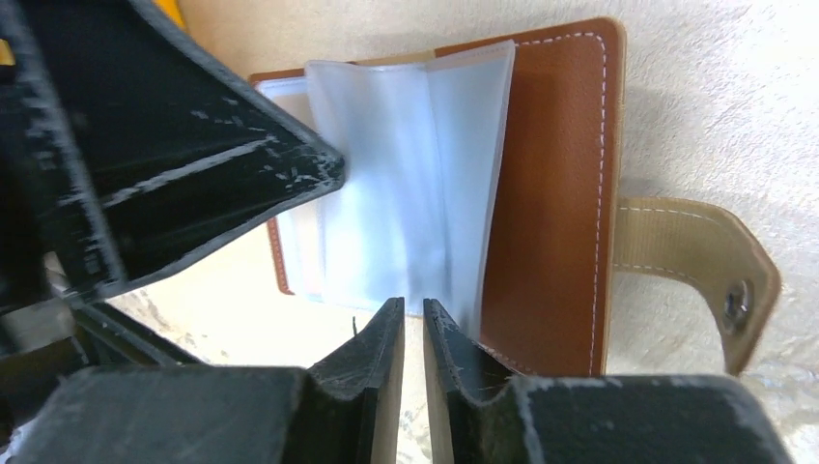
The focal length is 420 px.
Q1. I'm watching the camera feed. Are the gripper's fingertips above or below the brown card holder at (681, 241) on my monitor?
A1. Below.

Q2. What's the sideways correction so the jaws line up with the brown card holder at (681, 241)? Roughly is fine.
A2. 0.08 m right.

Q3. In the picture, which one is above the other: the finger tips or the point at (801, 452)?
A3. The finger tips.

